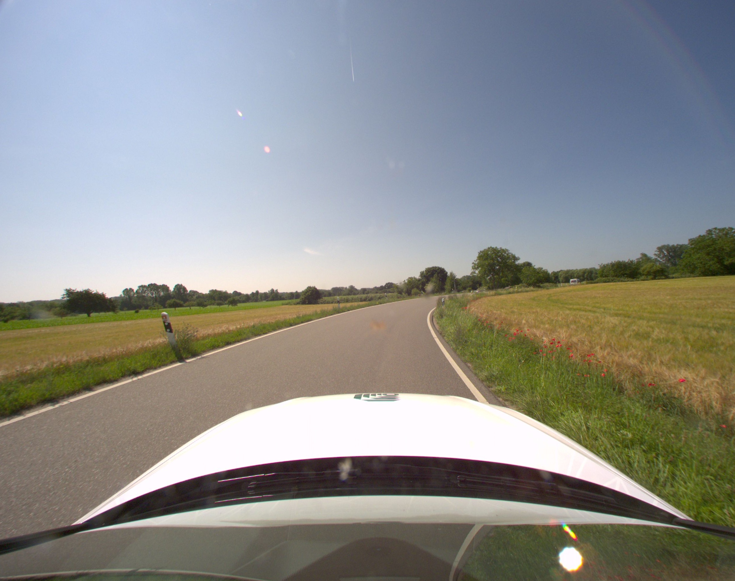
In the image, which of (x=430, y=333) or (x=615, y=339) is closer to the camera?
(x=615, y=339)

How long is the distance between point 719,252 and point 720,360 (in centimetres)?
10895

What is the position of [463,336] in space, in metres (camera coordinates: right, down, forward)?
(2.38, 1.23, 7.17)

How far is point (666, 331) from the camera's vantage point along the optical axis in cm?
773

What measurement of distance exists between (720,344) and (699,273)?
105m

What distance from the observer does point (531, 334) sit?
7602mm

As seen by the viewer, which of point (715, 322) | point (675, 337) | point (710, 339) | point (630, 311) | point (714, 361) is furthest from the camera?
point (630, 311)

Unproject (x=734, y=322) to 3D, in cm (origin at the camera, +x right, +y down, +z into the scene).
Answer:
(1174, 106, 892)

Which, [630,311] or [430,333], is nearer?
[430,333]

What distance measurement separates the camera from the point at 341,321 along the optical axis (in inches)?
519

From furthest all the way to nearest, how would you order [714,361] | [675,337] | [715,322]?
[715,322] > [675,337] > [714,361]

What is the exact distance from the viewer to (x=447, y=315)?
12593mm

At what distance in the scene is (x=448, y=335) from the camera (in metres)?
8.85

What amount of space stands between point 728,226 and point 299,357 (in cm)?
11816

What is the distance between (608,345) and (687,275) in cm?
10490

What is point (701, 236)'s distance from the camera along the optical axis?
77.6 metres

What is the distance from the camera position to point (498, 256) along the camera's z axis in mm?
70450

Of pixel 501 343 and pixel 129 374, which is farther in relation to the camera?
pixel 501 343

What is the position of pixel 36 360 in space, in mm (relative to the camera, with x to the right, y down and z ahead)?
(-10896, 2277, 8923)

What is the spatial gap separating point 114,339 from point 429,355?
17.1 meters

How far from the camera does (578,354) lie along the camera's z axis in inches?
218

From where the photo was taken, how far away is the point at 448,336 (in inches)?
348

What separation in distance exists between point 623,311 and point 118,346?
76.7ft
